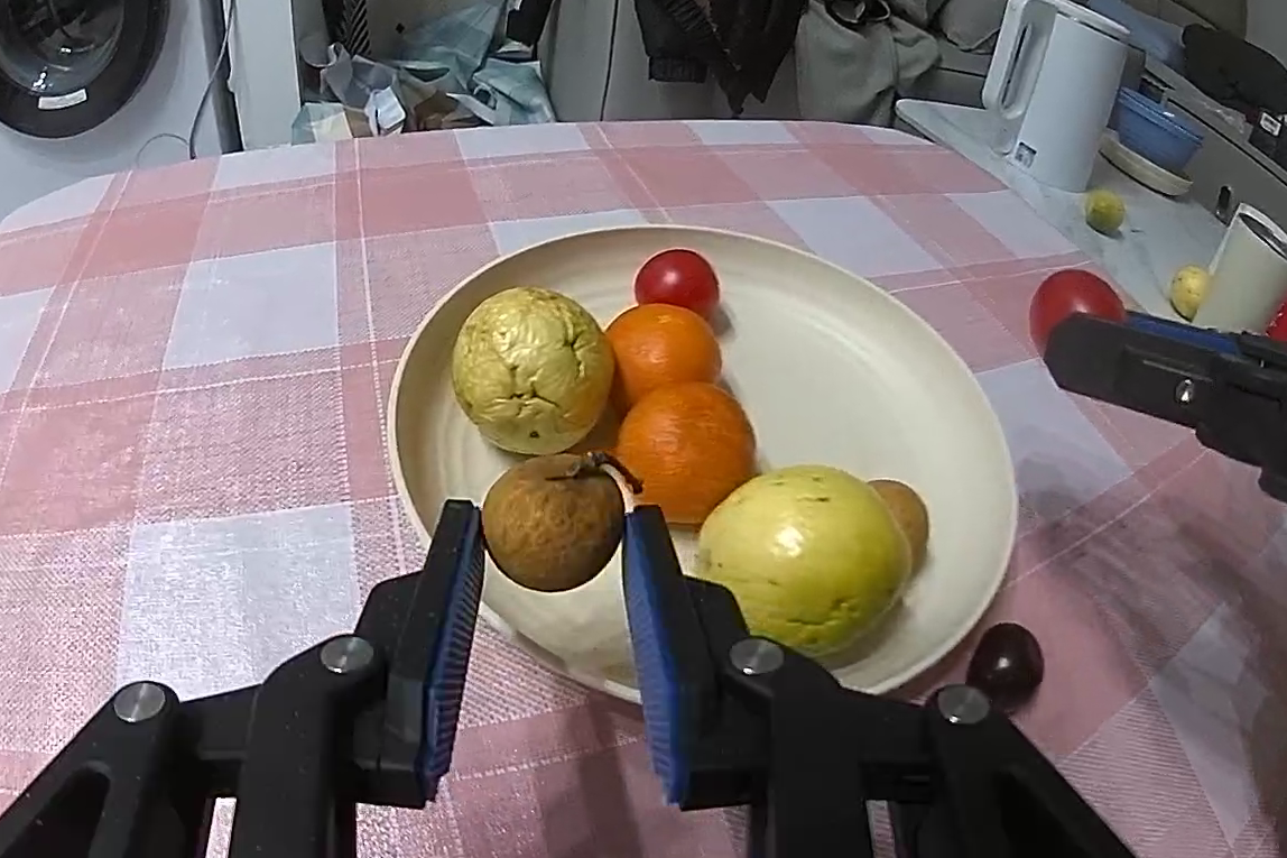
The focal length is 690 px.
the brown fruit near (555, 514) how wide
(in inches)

About 0.9 inches.

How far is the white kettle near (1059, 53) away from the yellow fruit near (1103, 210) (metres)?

About 0.187 metres.

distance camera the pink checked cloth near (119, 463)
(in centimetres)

About 19.9 centimetres.

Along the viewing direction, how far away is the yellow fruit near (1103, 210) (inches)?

About 21.5 inches.

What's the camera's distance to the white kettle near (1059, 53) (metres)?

About 0.569 metres.

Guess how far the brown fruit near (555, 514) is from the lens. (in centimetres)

About 11.2 centimetres.

